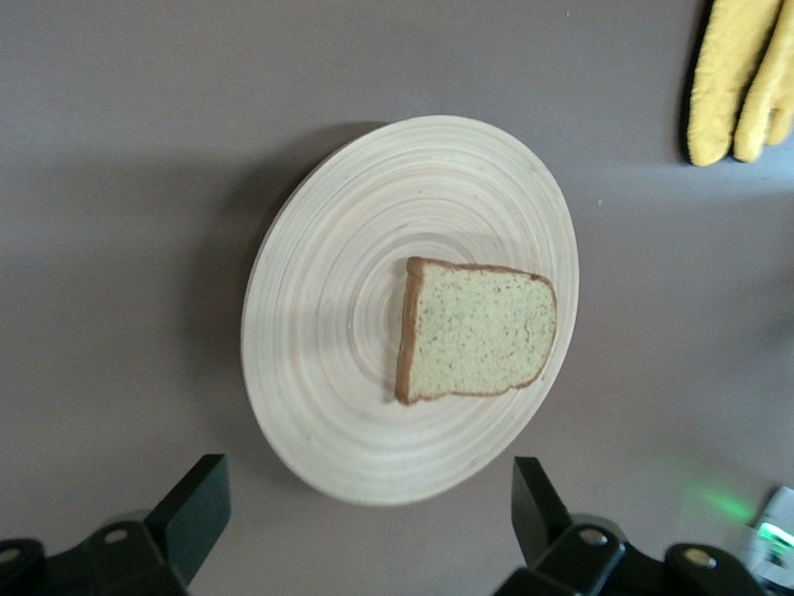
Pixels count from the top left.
the plate near <437, 186> fingertip range: 10 inches
required vertical end effector shift to the bread near <478, 323>, wrist frame: 1 inch up
gripper lateral delta to the bread near <478, 323>: 3 inches to the right
TCP to the bread near <478, 323> along tool axis: 9 inches
